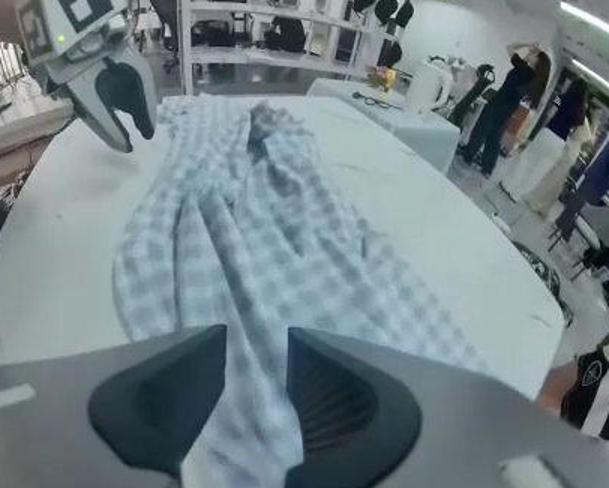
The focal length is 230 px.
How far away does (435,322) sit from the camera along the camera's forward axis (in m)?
0.205

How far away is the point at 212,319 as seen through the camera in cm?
14.6

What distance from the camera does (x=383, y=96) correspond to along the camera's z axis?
104.7cm

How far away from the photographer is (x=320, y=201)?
24.5cm

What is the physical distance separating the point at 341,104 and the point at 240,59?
4.333 ft

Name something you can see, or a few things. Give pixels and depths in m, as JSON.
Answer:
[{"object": "shirt", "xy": [257, 215], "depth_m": 0.220}]

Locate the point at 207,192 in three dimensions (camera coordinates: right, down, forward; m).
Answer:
(-0.103, -0.054, 0.222)

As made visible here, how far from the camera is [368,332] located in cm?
17.3

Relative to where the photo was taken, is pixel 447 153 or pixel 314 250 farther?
pixel 447 153

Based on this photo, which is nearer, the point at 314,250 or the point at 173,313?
the point at 173,313

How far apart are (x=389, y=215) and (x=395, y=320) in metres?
0.144

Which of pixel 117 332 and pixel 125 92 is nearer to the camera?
pixel 117 332

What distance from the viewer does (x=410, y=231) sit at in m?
0.275

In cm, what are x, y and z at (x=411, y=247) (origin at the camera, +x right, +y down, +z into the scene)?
(12.5, 0.5, 26.0)

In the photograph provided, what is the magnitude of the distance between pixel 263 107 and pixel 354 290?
0.338m

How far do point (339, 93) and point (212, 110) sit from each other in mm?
842

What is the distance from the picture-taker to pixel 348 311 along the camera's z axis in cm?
18.0

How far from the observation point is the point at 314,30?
329.3 centimetres
